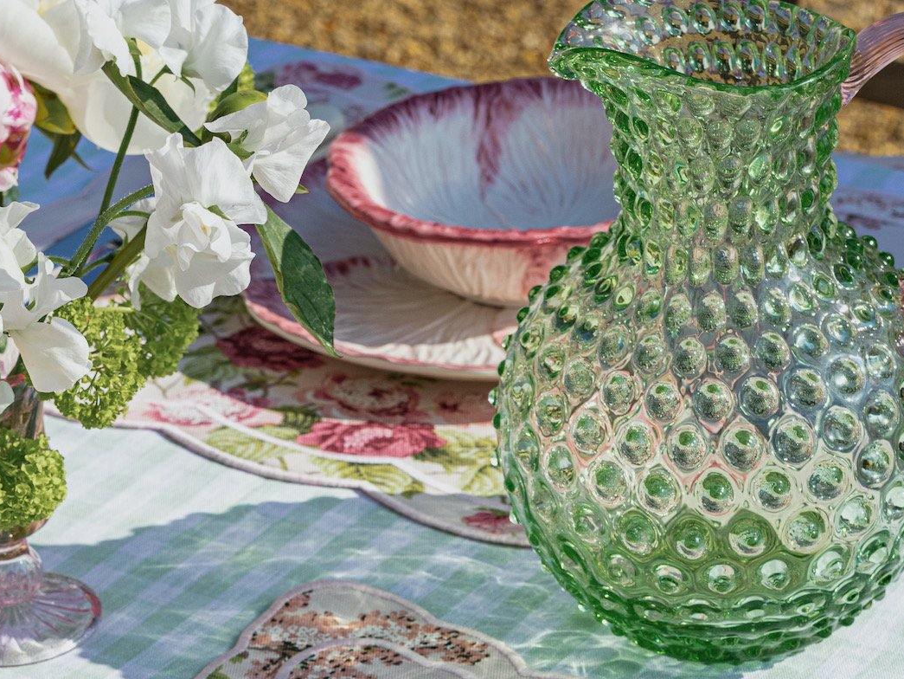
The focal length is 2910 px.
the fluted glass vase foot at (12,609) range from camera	111.0 cm
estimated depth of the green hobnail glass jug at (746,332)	100.6 cm
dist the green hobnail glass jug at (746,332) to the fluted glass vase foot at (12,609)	29.8 cm
